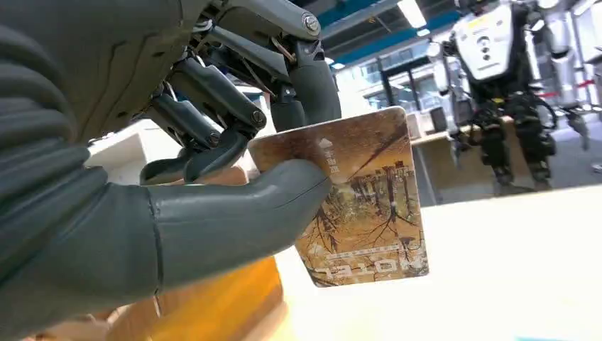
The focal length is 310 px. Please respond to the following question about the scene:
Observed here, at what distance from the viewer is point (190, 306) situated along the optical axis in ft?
0.818

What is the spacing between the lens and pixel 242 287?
0.304 m

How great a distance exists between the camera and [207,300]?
26.5cm

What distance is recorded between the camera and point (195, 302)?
255 millimetres
